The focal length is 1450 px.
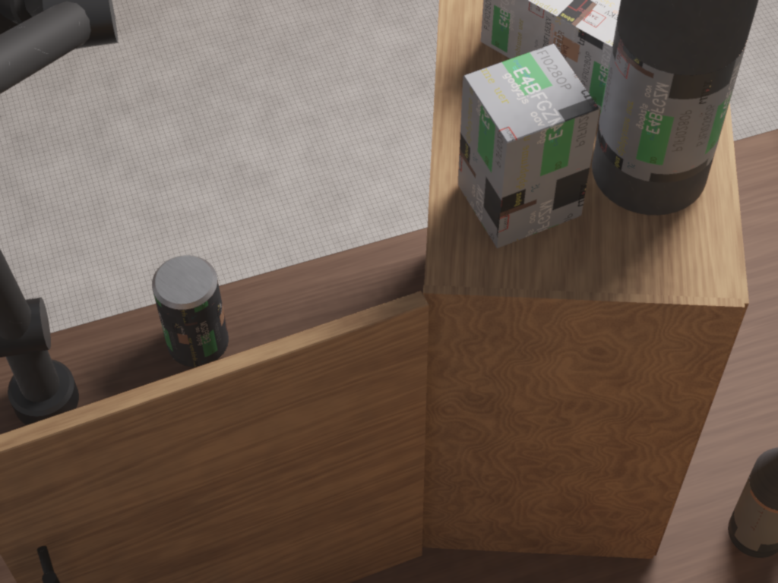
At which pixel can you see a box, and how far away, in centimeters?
(526,144), 97.4 centimeters

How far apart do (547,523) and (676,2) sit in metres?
0.608

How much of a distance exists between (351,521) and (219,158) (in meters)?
1.449

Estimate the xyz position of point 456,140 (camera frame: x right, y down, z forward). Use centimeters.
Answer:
(5.3, -11.8, 112.2)

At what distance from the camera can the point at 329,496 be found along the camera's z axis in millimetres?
1229

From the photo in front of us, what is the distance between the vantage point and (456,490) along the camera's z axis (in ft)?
4.301

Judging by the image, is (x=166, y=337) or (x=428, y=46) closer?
(x=166, y=337)

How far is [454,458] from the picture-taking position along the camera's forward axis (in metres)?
1.260

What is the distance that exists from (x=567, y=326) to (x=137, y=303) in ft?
4.932

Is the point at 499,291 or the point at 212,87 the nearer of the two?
the point at 499,291

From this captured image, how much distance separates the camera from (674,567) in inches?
55.48

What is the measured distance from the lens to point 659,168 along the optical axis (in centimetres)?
103.4

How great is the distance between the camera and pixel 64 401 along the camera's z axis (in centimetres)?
147.9

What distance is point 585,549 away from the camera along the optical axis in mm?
1404

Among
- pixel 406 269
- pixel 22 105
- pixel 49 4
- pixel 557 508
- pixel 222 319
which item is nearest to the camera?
pixel 49 4

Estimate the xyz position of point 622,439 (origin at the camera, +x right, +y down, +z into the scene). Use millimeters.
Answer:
(196, 124, 1213)

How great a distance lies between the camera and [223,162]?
8.636 ft

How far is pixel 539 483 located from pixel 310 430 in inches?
10.48
